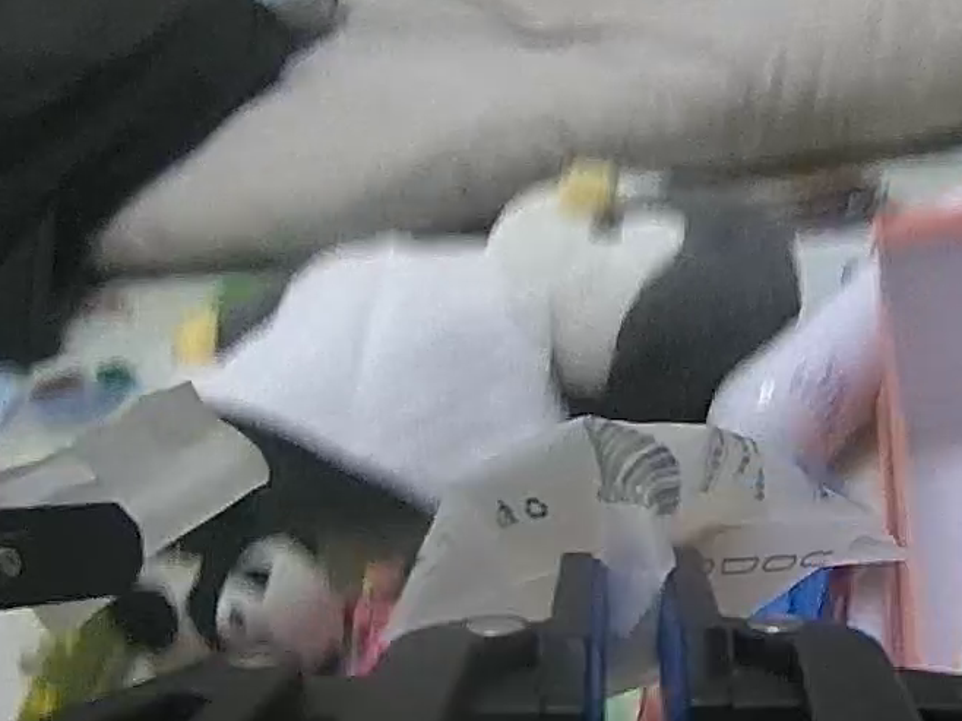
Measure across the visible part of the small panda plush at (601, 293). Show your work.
Physical size ≈ 13.1 cm
Endpoints: (497, 265), (769, 338)
Apparent size = √((769 − 497)² + (338 − 265)²) = 282 px
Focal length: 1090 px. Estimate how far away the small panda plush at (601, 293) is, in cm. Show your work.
Distance from the camera = focal length × physical size / apparent size = 1090 × 13.1 / 282 = 50.6 cm
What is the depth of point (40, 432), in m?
0.66
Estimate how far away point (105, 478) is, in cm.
20.5
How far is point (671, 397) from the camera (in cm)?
49.3
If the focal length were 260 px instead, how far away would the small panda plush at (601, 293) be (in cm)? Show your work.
Distance from the camera = focal length × physical size / apparent size = 260 × 13.1 / 282 = 12.1 cm
